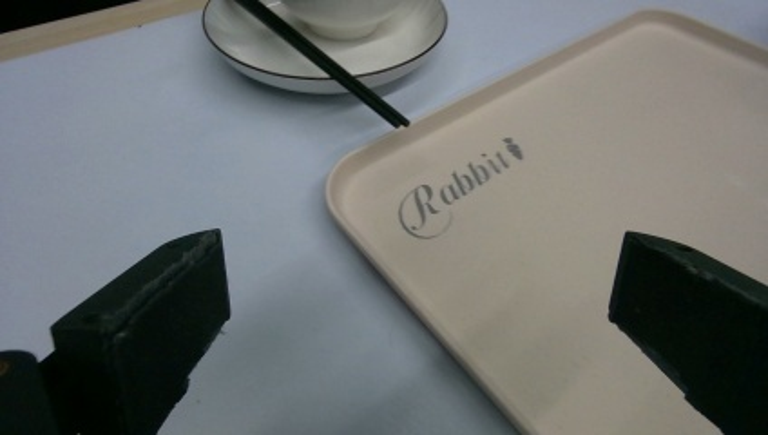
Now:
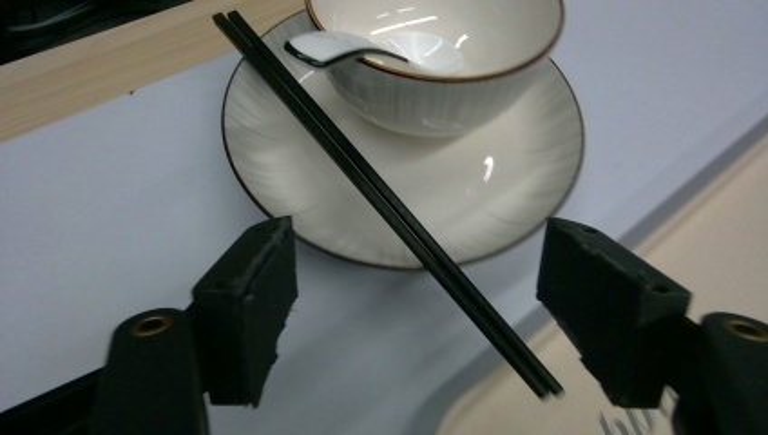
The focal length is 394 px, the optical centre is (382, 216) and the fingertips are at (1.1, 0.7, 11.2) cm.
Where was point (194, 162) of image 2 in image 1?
[184, 60]
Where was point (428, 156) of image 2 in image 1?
[351, 49]
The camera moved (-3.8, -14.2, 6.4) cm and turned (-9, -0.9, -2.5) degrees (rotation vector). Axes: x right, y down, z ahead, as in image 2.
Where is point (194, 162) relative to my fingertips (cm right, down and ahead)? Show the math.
In image 1: (184, 60)
Lens distortion: small
Corrected for the turn = (184, 60) rotated by (9, 0.9, 2.5) degrees = (185, -25)
Disparity in y = -25 - 162 = -187 px
Pixels from centre = -25 - 216 = -241 px
Depth = (focal length × move down - pixels from centre × move ahead) / disparity = (394 × (-14.2) - (-241) × 6.4) / (-187) = (-5594.8 - (-1542.4)) / (-187) = -4052.4 / (-187) = 21.7 cm
Right of the camera = (x - centre x) × depth / focal length = (194 - 382) × 21.7 / 394 = -10.4 cm
Down from the camera = (y - centre y) × depth / focal length = (162 - 216) × 21.7 / 394 = -3.0 cm
Offset = (right, down, depth) - fingertips = (-10.4, -3.0, 21.7) - (1.1, 0.7, 11.2) = (-11.5, -3.7, 10.5) cm
Between the fingers? no
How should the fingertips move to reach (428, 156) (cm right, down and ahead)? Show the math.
In image 1: (351, 49)
Lens distortion: small
Corrected for the turn = (351, 49) rotated by (9, 0.9, 2.5) degrees = (364, -31)
Disparity in y = -31 - 156 = -187 px
Pixels from centre = -31 - 216 = -247 px
Depth = (focal length × move down - pixels from centre × move ahead) / disparity = (394 × (-14.2) - (-247) × 6.4) / (-187) = (-5594.8 - (-1580.8)) / (-187) = -4014 / (-187) = 21.5 cm
Right of the camera = (x - centre x) × depth / focal length = (428 - 382) × 21.5 / 394 = 2.5 cm
Down from the camera = (y - centre y) × depth / focal length = (156 - 216) × 21.5 / 394 = -3.3 cm
Offset = (right, down, depth) - fingertips = (2.5, -3.3, 21.5) - (1.1, 0.7, 11.2) = (1.4, -4.0, 10.3) cm
Between the fingers? no
